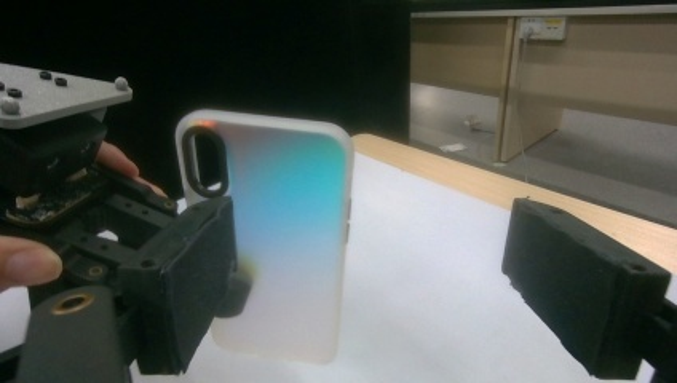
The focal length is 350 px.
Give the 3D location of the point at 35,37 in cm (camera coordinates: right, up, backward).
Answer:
(-75.6, 38.6, -86.1)

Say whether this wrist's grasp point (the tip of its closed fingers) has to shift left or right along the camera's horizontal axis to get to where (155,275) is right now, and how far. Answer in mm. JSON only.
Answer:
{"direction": "left", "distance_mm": 42}

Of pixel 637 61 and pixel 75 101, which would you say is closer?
pixel 75 101

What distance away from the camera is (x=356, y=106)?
1590 mm

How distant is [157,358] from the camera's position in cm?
6.8

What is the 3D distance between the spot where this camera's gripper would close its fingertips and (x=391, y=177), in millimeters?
371

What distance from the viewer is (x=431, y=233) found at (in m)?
0.368

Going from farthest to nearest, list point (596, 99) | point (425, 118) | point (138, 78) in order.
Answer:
point (425, 118), point (596, 99), point (138, 78)

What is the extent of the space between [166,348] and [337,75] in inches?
60.88

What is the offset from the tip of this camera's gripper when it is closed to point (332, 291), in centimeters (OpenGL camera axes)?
(-1.2, -4.1, -5.5)

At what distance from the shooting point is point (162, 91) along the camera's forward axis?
1.057 metres

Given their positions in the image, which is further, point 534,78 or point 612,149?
point 612,149

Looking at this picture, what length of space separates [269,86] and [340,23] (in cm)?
41.6

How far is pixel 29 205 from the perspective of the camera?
0.157 m

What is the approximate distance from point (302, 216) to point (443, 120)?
7.488ft

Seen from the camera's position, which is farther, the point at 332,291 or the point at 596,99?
the point at 596,99

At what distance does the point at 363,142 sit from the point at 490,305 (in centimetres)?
39.6

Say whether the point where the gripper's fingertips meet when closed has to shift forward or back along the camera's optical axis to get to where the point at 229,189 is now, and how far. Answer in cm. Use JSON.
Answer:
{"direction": "forward", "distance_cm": 3.3}

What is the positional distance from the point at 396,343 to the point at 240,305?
142 millimetres

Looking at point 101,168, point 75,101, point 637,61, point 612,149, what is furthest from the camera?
point 612,149

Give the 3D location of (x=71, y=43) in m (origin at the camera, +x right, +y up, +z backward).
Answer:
(-0.703, 0.389, -0.904)

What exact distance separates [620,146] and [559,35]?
80.2 centimetres

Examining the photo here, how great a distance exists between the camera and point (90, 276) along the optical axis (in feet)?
0.483

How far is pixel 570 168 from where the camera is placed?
5.268 feet

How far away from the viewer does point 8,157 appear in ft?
0.466

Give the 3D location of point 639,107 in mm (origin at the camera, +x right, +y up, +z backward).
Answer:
(1072, 301, -1228)

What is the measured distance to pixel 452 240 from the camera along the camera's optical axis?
356 millimetres
